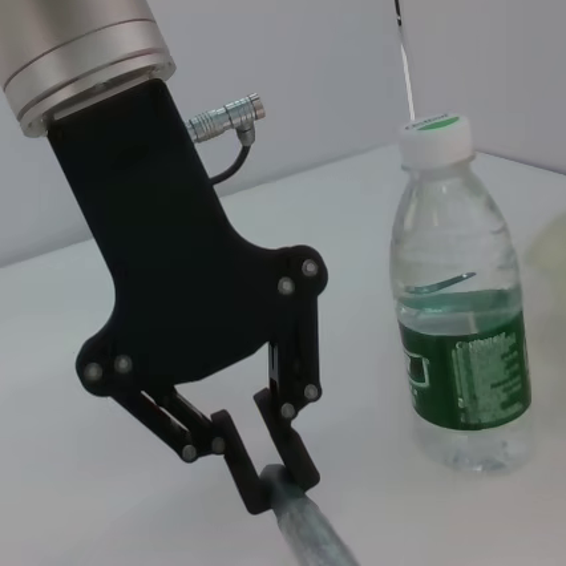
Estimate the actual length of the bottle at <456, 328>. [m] 0.180 m
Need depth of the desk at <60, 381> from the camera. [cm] 61.0 cm
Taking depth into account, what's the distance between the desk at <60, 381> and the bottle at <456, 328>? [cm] 32.9 cm
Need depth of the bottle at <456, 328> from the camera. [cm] 37.9 cm
